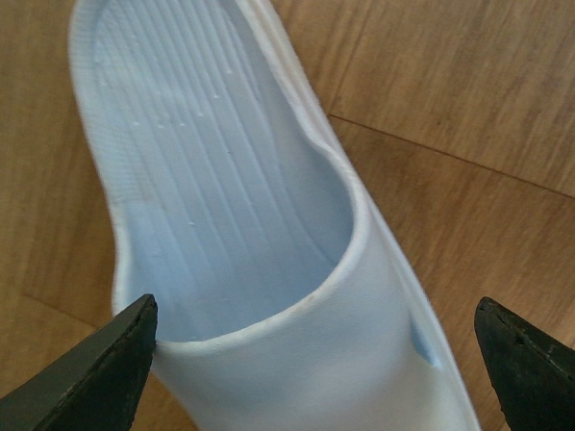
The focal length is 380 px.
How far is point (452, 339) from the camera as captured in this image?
0.446ft

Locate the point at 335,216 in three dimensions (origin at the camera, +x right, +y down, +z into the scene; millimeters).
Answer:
(16, 0, 128)

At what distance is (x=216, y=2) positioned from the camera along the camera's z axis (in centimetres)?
12.6

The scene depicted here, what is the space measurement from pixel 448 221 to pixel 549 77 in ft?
0.181

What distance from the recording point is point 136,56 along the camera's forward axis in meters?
0.131

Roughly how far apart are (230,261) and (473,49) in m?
0.108

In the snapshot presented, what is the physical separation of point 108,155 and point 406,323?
0.358 feet

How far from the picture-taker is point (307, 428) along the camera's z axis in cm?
9.2

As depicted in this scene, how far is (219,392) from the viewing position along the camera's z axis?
0.293ft

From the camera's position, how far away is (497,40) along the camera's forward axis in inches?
4.88

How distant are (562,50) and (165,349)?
0.146 meters

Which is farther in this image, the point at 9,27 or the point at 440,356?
the point at 9,27

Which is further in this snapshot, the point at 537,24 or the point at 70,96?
the point at 70,96

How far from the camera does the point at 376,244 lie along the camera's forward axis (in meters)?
0.099

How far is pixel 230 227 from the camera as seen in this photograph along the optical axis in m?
0.135

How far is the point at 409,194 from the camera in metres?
0.133

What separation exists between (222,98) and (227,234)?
0.046 meters

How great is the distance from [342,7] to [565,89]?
3.03 inches

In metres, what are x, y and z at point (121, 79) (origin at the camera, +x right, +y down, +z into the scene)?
(-0.057, -0.047, 0.131)

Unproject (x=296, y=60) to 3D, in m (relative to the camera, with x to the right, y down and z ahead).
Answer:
(0.003, -0.052, 0.130)
